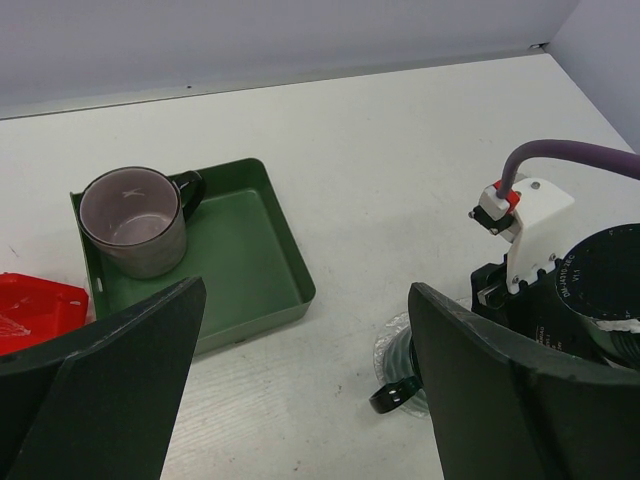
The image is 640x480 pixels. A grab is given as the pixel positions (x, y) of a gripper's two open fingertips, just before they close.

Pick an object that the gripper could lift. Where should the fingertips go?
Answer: [[252, 317], [260, 339]]

